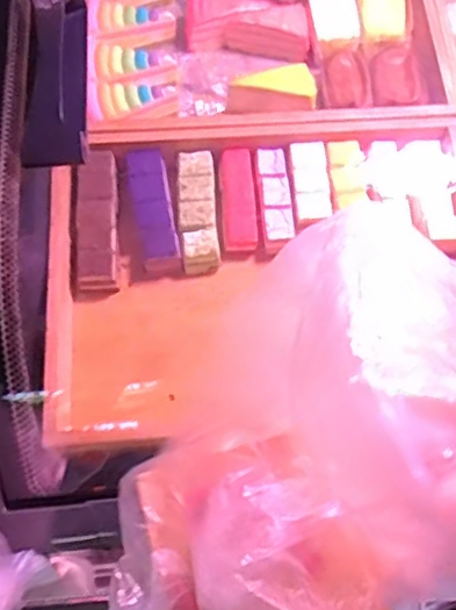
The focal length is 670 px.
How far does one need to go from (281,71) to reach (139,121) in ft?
0.525

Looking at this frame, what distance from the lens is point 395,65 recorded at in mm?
692

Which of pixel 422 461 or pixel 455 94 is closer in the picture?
pixel 422 461

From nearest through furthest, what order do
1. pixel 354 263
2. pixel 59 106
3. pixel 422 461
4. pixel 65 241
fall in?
pixel 422 461 < pixel 354 263 < pixel 59 106 < pixel 65 241

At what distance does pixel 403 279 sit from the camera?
366mm

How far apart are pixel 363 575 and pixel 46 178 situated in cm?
43.5

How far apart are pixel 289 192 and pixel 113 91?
20.8 centimetres

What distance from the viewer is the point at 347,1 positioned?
2.343 ft

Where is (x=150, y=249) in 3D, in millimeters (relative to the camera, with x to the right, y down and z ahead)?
(-72, -52, 631)

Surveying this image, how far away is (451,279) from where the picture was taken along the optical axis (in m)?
0.372

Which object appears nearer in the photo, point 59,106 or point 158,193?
point 59,106

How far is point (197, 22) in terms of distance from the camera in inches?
28.45

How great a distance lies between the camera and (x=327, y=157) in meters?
0.656

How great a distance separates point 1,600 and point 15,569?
36 mm

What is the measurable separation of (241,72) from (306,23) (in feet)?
0.285

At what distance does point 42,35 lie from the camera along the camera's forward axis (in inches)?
22.01

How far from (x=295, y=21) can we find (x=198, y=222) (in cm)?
25.4

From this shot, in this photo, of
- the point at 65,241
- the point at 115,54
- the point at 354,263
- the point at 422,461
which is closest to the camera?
the point at 422,461

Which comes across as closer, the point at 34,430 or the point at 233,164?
the point at 34,430

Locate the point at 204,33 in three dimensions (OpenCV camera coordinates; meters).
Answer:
(-0.025, -0.297, 0.732)

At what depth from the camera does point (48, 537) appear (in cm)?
58.8

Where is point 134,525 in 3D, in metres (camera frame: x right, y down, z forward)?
(-0.062, 0.147, 0.452)

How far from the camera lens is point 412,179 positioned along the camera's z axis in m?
0.658
